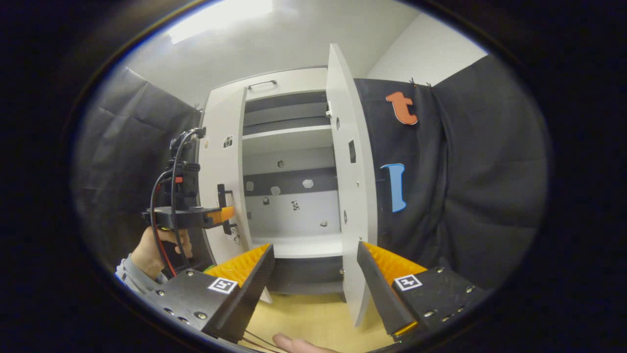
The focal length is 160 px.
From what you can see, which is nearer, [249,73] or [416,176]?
[249,73]

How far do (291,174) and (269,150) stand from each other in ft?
0.526

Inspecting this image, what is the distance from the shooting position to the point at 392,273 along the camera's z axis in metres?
0.085

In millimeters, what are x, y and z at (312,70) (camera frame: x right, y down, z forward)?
(-5, -432, 422)

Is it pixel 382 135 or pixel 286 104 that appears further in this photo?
pixel 382 135

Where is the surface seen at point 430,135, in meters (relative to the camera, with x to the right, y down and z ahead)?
(0.641, -0.279, 0.657)

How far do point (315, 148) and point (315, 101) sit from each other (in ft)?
0.802

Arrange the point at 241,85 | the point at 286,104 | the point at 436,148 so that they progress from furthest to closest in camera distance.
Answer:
1. the point at 436,148
2. the point at 286,104
3. the point at 241,85

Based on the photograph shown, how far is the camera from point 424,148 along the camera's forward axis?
2.226 feet

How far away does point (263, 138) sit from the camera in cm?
48.1

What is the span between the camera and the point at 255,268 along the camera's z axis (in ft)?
0.316

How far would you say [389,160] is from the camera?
72.3 cm

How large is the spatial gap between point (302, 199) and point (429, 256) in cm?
91.2

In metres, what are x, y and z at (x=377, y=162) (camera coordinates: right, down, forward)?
(0.314, -0.100, 0.733)

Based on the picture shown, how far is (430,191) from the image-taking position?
26.31 inches

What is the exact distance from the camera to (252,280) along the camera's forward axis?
0.263 ft

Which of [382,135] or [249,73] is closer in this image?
[249,73]

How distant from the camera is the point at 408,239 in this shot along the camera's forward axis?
722 millimetres

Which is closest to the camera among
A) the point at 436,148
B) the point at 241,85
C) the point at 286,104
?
the point at 241,85

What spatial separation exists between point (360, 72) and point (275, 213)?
2193 millimetres

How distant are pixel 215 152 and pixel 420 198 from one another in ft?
3.037

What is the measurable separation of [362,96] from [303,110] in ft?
1.251

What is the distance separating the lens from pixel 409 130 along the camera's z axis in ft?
2.301
